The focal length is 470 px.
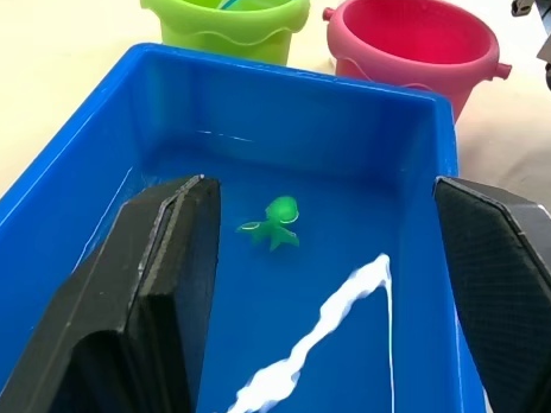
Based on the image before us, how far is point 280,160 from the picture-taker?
0.977ft

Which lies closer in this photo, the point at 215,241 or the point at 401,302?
the point at 215,241

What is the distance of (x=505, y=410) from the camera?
6.7 cm

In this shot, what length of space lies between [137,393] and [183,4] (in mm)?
285

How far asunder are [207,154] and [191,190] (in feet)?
0.765

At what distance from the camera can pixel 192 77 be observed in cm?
28.4

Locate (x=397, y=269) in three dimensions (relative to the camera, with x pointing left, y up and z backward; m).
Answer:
(-0.067, -0.035, -0.253)

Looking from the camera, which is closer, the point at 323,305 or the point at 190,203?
the point at 190,203

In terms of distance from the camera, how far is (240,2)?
360 millimetres

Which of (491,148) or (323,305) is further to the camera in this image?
(491,148)

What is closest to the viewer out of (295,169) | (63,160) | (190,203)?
(190,203)

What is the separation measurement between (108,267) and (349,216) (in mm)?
230

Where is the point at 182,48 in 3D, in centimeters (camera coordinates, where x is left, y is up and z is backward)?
(5.6, 9.6, -28.6)

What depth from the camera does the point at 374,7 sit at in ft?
1.143

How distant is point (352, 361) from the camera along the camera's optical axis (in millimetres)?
214

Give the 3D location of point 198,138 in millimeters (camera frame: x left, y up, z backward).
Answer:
(49, 44, -302)

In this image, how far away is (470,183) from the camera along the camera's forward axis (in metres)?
0.087

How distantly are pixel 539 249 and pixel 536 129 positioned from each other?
392 millimetres

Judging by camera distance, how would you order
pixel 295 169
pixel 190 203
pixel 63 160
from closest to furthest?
1. pixel 190 203
2. pixel 63 160
3. pixel 295 169

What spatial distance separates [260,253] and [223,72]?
0.361ft

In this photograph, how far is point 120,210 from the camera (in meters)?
0.071

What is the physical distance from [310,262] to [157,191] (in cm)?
18.1

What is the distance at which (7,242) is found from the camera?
0.186 metres
